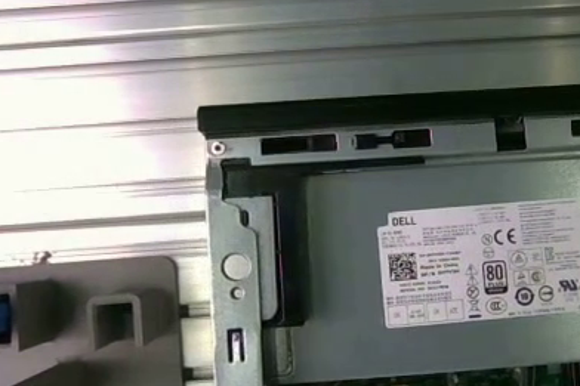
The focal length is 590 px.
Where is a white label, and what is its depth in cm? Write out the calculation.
Location: (490, 262)
Endpoints: (480, 206), (490, 318)
Span in the image = sqrt((490 - 480)**2 + (318 - 206)**2) = 112 px
Physical span ~ 4.2 cm
Depth = focal length * physical span / span in the image = 590 * 4.2 / 112 = 22.1 cm
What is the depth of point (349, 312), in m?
0.215
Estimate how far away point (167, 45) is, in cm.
37.9
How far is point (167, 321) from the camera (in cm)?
36.5
